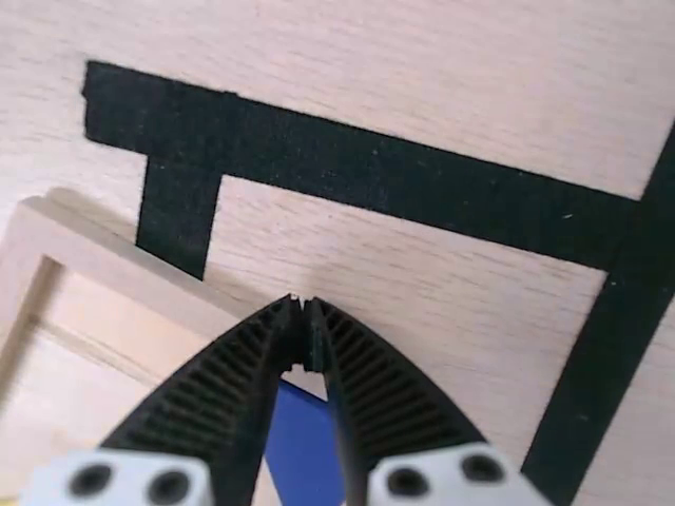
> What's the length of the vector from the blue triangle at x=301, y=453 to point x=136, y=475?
approximately 7.3 centimeters
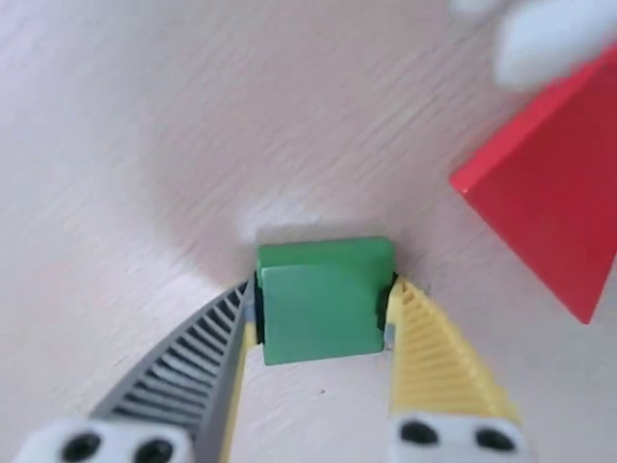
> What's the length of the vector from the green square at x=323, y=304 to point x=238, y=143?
approximately 5.2 centimeters
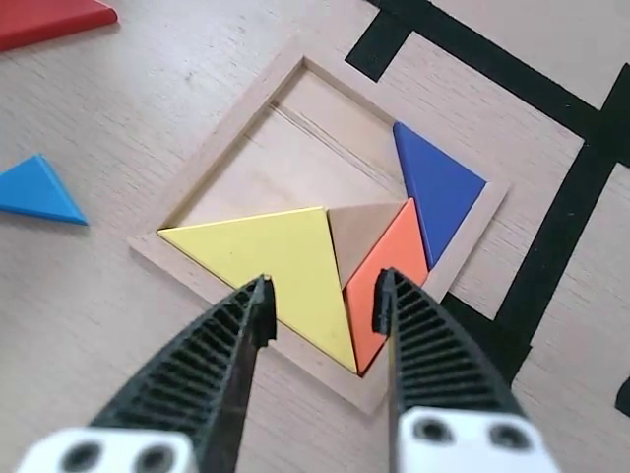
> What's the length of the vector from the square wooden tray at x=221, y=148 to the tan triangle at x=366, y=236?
approximately 7.2 centimeters
